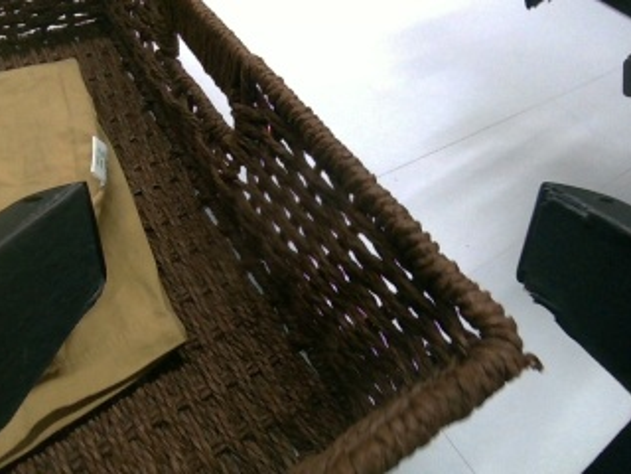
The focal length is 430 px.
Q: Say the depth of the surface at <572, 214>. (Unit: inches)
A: Depth: 3.0 in.
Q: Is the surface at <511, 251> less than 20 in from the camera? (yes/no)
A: Yes.
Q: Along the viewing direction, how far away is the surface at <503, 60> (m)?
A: 0.446 m, roughly.
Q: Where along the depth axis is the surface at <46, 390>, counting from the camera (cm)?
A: Approximately 17.7 cm.
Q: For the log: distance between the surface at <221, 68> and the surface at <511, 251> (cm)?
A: Best guess: 22.0 cm.
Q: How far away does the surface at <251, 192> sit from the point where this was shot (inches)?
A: Roughly 8.2 in from the viewpoint.
